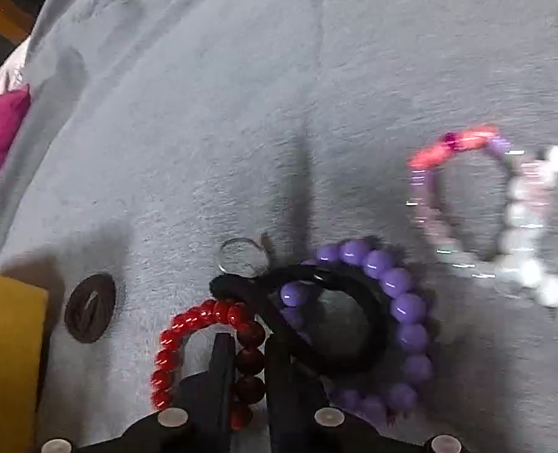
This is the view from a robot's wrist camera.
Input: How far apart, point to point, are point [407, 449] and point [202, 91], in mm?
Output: 215 mm
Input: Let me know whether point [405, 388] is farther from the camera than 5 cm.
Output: Yep
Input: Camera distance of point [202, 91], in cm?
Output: 22.1 cm
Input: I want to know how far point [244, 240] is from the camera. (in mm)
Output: 151 mm
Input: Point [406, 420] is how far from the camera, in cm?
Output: 9.4 cm
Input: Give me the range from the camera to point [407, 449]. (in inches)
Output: 2.7 in
